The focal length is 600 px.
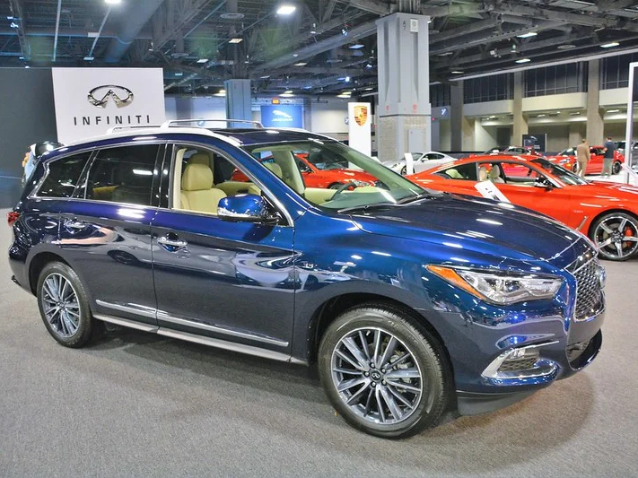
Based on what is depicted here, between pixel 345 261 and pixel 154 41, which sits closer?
pixel 345 261

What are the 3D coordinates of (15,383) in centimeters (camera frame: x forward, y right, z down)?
(426, -217, 103)

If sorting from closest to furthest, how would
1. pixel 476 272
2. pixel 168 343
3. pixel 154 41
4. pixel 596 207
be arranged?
pixel 476 272
pixel 168 343
pixel 596 207
pixel 154 41

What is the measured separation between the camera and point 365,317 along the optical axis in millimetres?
3206

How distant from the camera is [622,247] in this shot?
26.0 feet

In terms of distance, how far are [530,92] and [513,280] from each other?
143 ft

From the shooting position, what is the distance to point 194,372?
14.2ft

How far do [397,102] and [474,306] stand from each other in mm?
15946

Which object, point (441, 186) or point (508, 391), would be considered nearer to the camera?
point (508, 391)

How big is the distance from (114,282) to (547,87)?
1655 inches

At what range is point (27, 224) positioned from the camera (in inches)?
194

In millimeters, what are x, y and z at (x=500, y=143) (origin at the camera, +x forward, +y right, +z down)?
(50131, 15117, -8012)

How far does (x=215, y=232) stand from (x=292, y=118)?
45382 millimetres

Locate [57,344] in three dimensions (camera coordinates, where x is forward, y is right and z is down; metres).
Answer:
(5.06, -2.21, 0.90)

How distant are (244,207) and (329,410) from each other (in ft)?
4.45

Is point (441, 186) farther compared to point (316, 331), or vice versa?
point (441, 186)

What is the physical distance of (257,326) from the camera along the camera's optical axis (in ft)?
12.0

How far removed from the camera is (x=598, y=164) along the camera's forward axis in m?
25.9

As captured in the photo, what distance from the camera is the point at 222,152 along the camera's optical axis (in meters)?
3.93

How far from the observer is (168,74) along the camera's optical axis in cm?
3746

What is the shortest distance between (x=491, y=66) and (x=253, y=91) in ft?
54.2

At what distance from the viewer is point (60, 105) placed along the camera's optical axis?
13307 millimetres

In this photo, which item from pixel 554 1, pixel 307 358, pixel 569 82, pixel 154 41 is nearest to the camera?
pixel 307 358
